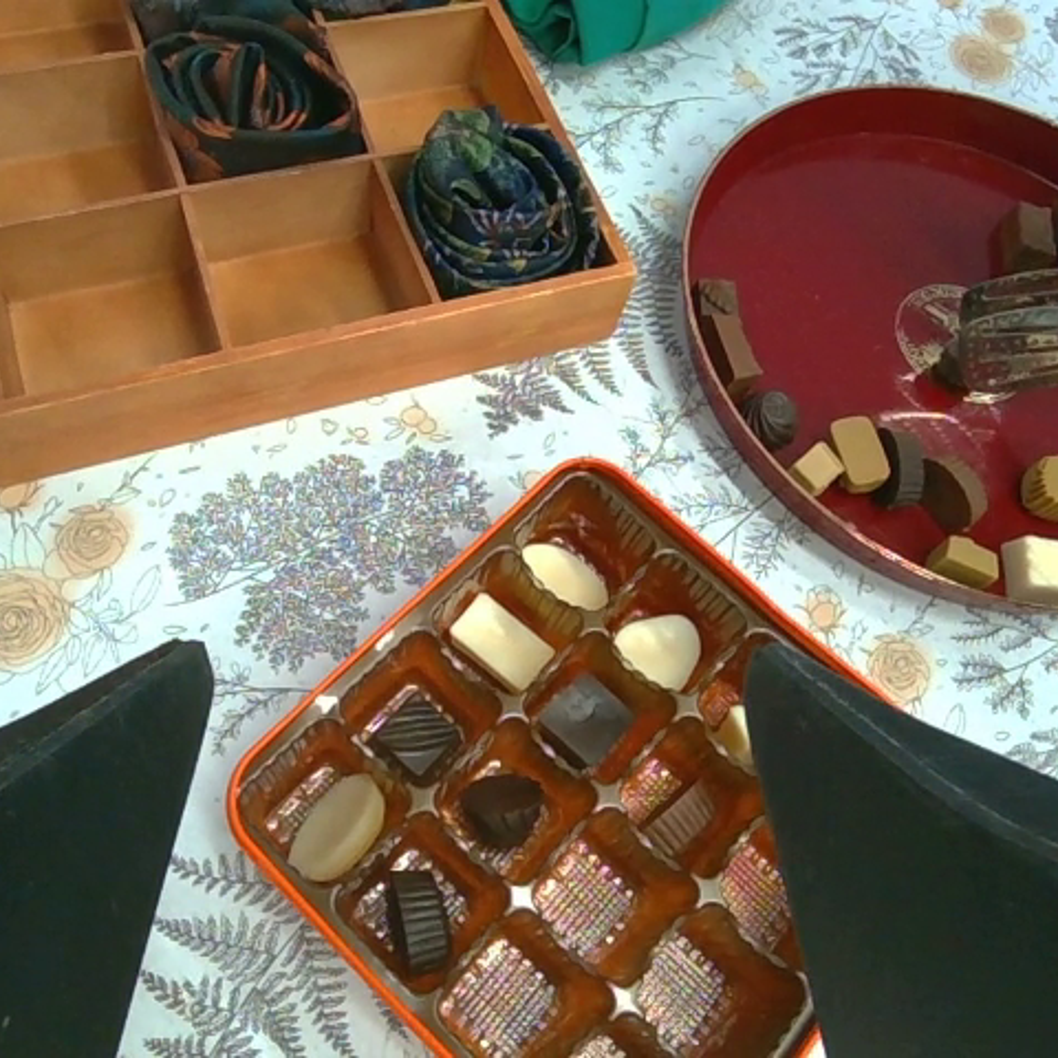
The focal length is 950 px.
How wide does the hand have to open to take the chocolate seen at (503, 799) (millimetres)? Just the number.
28
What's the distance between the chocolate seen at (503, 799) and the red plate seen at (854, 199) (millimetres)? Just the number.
370
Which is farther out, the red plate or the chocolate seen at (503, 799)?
red plate
